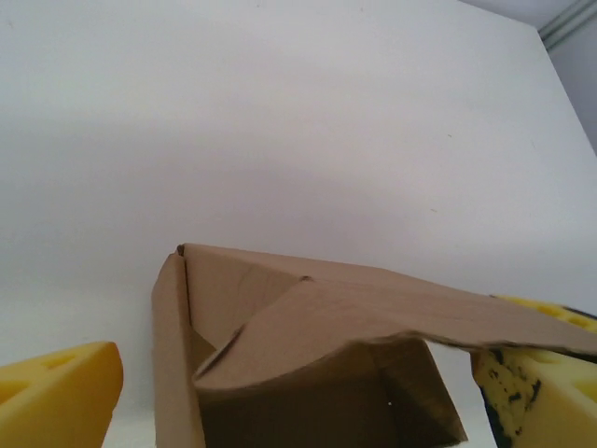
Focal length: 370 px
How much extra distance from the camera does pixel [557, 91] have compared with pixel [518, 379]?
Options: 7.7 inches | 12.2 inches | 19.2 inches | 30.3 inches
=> 19.2 inches
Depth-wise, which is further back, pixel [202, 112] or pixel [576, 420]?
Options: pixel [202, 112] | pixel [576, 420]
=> pixel [202, 112]
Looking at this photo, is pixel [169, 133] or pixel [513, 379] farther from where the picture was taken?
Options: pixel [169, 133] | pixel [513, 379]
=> pixel [169, 133]
